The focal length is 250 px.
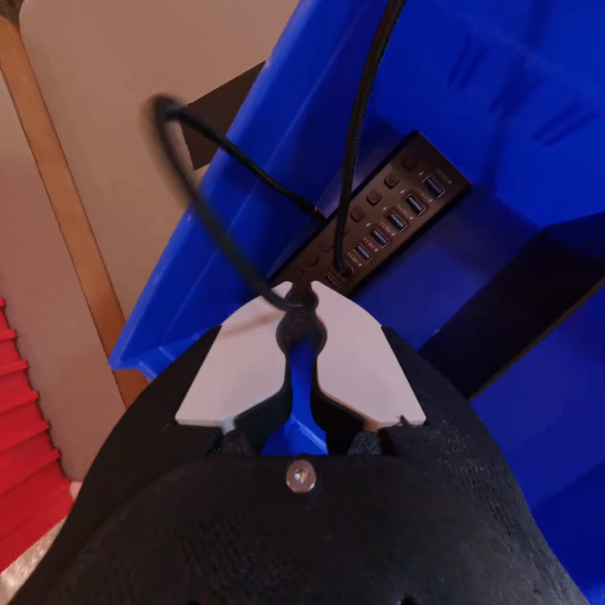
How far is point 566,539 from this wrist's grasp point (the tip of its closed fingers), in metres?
0.231

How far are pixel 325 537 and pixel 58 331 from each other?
0.303 meters

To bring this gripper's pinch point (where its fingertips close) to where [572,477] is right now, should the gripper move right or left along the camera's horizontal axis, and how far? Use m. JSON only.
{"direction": "right", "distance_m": 0.185}

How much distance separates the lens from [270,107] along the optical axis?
9.8cm

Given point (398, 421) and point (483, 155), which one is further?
point (483, 155)

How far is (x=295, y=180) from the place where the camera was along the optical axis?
14.6 centimetres

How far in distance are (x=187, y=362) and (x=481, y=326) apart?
0.151 m

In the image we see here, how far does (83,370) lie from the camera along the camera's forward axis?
0.237 metres

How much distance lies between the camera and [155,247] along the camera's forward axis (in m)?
0.230

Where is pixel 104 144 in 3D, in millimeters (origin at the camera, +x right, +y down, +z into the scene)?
(-177, -142, 227)

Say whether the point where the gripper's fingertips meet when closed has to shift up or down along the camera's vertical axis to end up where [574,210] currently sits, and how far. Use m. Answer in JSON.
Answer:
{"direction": "up", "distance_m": 0.039}

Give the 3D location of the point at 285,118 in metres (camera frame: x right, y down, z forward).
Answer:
(-0.007, -0.078, 0.108)

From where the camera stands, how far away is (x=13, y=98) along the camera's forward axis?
213mm

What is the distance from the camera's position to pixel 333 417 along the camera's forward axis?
0.231 ft

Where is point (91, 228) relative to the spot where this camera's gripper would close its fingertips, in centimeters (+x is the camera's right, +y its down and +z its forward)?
(-20.3, -6.2, 10.0)

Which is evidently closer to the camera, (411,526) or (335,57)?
(411,526)

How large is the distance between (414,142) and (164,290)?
0.160 meters

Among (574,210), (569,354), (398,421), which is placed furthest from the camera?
(569,354)

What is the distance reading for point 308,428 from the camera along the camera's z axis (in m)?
0.164

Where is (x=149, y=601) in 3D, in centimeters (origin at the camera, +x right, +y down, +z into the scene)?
(-2.2, 4.3, 3.6)

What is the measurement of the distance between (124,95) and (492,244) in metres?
0.312

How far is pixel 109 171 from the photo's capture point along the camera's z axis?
0.754 ft

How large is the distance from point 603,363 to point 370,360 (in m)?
0.188

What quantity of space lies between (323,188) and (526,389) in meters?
0.197

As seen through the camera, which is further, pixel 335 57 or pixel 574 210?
pixel 574 210

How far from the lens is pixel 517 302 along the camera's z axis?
0.429 ft

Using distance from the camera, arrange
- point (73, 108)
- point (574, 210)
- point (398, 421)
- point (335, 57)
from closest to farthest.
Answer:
point (398, 421), point (335, 57), point (574, 210), point (73, 108)
